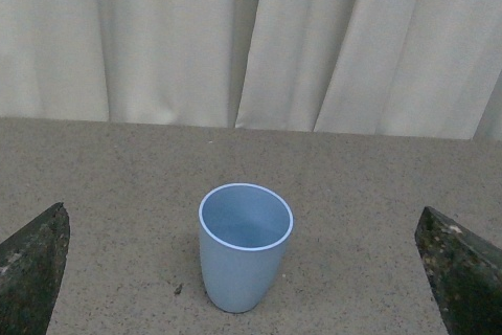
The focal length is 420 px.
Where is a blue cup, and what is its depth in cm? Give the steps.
Pixel: (245, 219)
Edge pixels: (246, 183), (246, 310)
Span in pixels = 310 - 183 = 127 px
Real span: about 11.5 cm
Distance from the camera = focal length * real span / span in pixels = 420 * 11.5 / 127 = 38.0 cm
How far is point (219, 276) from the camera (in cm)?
35.0
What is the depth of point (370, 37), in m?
0.575
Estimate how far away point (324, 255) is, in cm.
45.4
